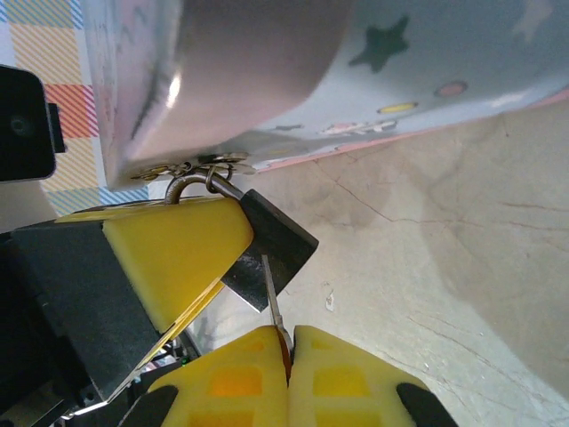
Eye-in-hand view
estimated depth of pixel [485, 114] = 7.9 cm.
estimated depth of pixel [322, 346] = 7.8 cm.
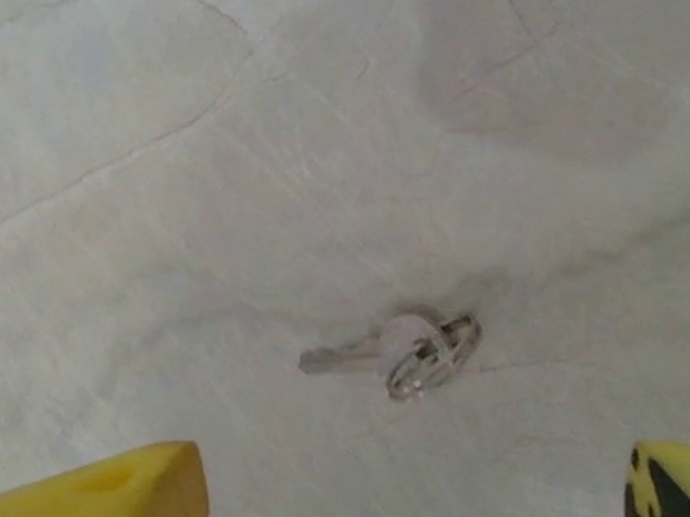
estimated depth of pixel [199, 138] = 17.0 cm.
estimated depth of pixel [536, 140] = 12.5 cm.
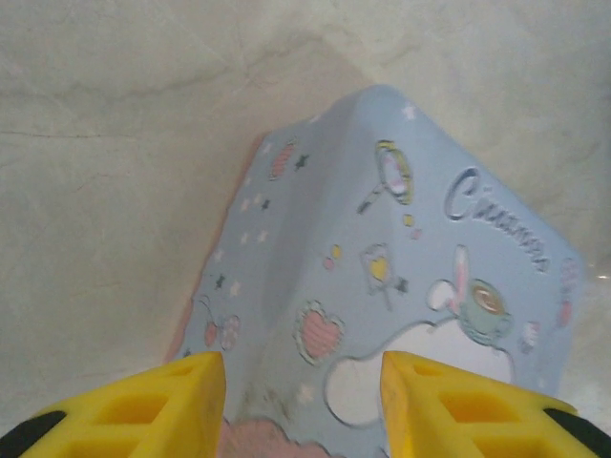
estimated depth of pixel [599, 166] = 38.7 cm.
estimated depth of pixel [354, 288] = 11.3 cm.
